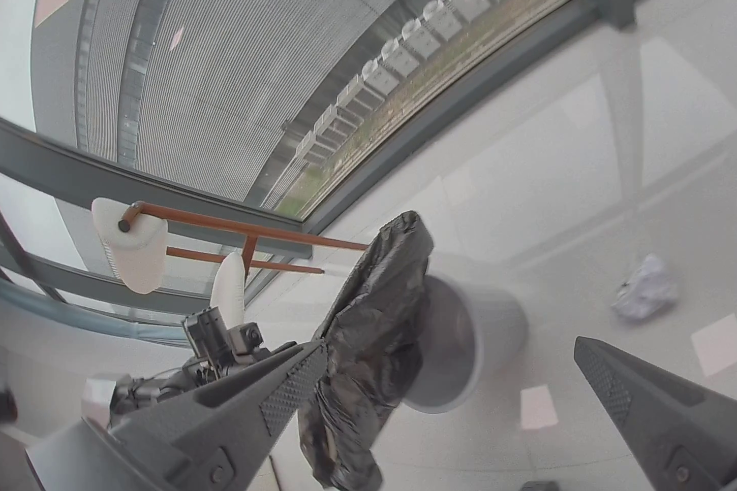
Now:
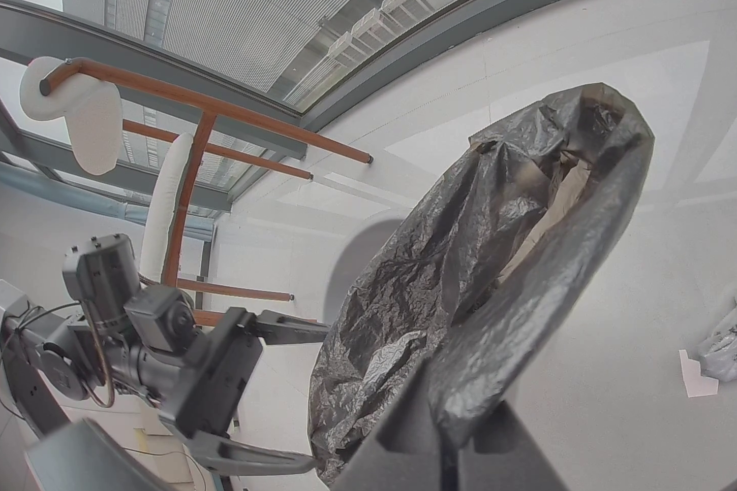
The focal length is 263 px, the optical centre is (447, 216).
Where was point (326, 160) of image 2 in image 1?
[332, 256]
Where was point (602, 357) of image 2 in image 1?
[558, 333]
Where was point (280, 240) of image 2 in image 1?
[304, 330]
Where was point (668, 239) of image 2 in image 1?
[573, 246]
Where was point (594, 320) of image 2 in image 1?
[544, 311]
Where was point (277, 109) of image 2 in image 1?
[276, 220]
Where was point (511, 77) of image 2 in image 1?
[454, 170]
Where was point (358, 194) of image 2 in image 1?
hidden
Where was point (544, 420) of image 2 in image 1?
[538, 391]
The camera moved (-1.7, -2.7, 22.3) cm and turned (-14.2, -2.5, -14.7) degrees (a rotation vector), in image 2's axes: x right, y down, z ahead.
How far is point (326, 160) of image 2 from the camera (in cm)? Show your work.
Same point in image 1: (332, 256)
Lens distortion: too large to triangulate
Depth ~ 81.3 cm
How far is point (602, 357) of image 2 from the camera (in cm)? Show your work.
Same point in image 1: (558, 333)
Lens distortion: too large to triangulate
Depth ~ 30.1 cm
